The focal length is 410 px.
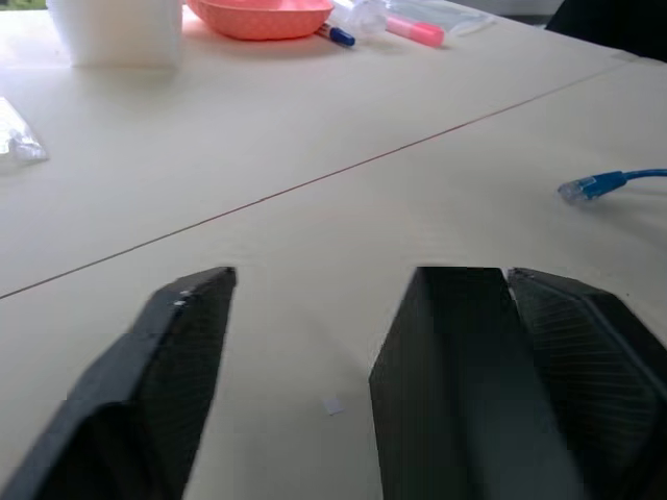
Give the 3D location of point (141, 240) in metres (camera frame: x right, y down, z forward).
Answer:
(-0.083, -0.005, 0.177)

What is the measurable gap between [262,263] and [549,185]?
17.9 centimetres

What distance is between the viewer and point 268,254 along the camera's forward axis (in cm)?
17.5

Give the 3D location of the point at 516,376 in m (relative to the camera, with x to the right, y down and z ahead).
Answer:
(0.029, 0.020, 0.065)

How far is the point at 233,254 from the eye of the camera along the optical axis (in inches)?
6.83

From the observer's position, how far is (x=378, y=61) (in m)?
0.401

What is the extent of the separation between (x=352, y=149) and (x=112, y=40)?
0.709ft

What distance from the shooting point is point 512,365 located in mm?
67

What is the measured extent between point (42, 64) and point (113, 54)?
0.181 ft

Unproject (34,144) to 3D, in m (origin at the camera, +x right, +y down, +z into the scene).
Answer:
(-0.167, -0.061, 0.227)

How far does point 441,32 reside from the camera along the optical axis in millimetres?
460

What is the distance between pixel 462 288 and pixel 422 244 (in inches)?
4.33

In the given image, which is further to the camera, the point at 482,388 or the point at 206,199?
the point at 206,199

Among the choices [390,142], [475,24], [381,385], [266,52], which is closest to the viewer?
[381,385]

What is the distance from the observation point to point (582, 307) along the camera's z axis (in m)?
0.073

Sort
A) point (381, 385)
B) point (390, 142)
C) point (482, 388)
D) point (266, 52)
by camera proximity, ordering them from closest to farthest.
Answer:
1. point (482, 388)
2. point (381, 385)
3. point (390, 142)
4. point (266, 52)

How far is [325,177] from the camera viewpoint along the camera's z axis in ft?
0.749

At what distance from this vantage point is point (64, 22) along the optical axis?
30.1 cm

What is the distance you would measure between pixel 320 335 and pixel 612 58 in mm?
606

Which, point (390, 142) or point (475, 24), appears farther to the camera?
point (475, 24)

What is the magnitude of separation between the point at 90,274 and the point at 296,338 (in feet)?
0.287

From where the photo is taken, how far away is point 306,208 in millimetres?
205

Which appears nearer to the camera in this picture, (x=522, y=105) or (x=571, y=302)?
(x=571, y=302)
